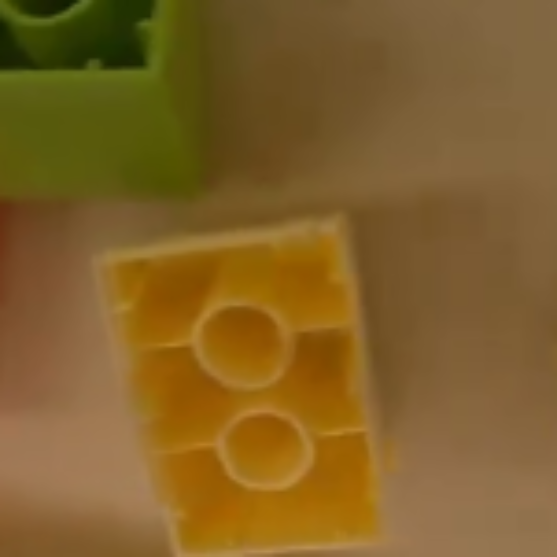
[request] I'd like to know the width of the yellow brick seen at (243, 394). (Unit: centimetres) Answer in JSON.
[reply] {"value_cm": 3.2}
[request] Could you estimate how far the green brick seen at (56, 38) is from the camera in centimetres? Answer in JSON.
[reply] {"value_cm": 9.8}
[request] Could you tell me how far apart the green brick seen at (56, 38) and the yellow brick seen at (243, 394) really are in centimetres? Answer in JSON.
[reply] {"value_cm": 5.4}
